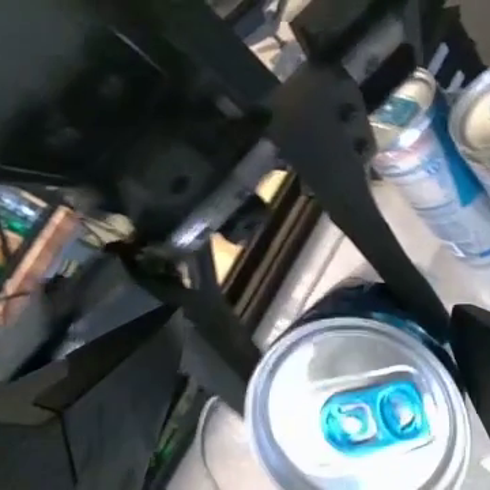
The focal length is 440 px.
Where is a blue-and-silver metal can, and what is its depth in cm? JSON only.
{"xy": [357, 414], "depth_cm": 10.3}
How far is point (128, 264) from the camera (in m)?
0.142
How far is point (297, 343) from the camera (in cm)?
10.7
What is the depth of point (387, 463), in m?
0.102
